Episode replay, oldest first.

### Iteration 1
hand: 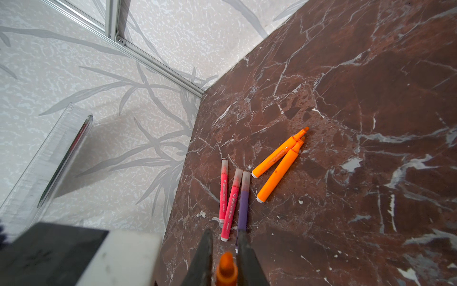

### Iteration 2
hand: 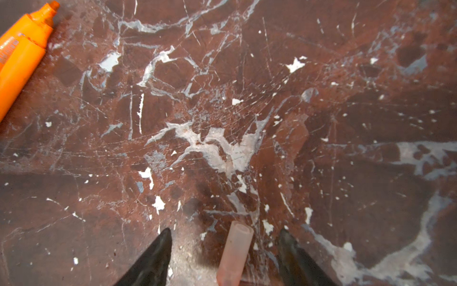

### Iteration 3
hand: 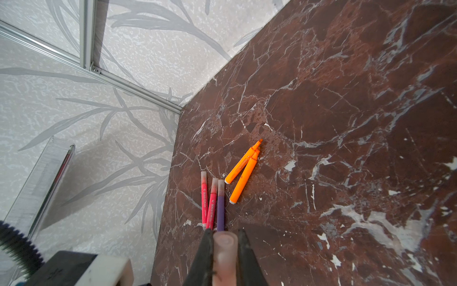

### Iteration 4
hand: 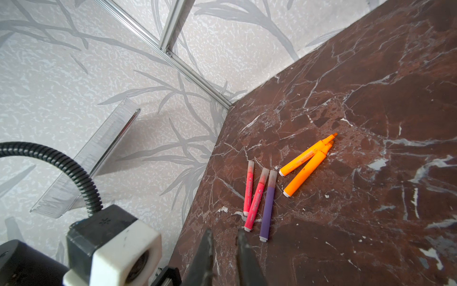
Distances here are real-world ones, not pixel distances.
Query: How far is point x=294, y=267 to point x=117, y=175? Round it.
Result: 58 centimeters
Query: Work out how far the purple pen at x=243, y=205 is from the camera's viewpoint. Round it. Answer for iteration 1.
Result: 30 centimeters
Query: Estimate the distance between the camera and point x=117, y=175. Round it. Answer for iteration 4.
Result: 57 centimeters
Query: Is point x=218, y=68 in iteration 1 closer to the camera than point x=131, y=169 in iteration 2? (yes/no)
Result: no
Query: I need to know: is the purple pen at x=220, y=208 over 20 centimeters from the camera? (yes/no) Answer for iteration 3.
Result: yes
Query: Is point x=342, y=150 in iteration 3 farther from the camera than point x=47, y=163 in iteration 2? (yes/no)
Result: yes
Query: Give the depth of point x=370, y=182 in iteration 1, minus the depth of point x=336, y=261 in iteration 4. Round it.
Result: -3 centimeters
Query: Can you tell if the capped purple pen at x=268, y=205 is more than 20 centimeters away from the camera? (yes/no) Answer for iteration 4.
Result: yes
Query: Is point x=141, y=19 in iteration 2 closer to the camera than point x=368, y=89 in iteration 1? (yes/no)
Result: yes
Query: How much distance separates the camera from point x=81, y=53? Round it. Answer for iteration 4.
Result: 56 centimeters
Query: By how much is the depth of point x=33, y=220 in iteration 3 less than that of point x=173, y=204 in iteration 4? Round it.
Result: 25 centimeters
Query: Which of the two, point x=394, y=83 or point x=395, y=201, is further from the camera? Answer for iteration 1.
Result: point x=394, y=83
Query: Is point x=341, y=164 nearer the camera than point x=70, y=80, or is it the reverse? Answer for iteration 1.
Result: point x=341, y=164
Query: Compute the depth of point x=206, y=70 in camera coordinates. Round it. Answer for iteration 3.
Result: 63 centimeters
